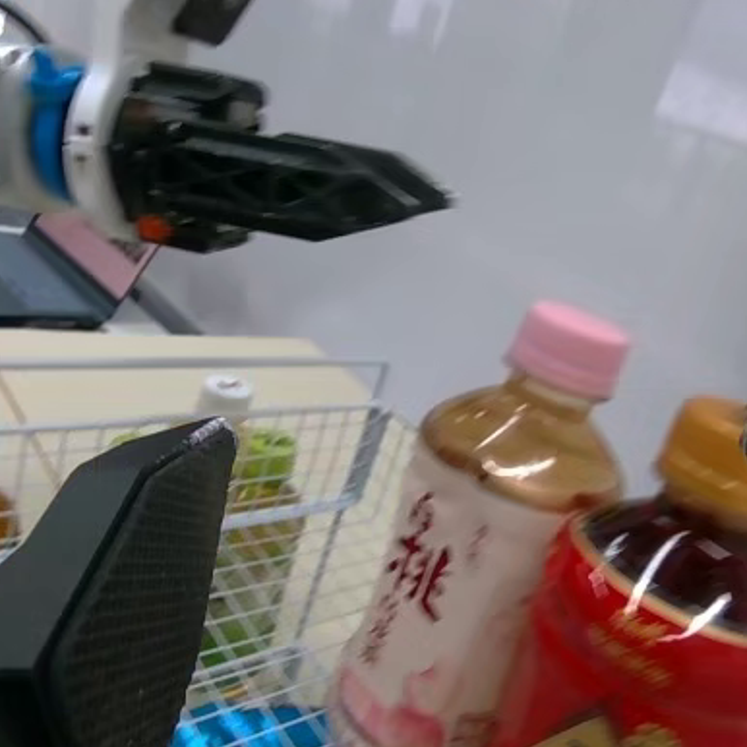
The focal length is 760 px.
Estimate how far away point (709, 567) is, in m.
0.163
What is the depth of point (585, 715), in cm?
16.7
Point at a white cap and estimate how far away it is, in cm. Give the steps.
Location: (225, 395)
Edges: (199, 395), (251, 399)
Span in the image = √((251 - 199)² + (399 - 395)²) = 52 px
Physical span ≈ 2.9 cm
Depth = focal length × physical span / span in the image = 760 × 2.9 / 52 = 42.4 cm
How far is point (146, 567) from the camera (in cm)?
7.1
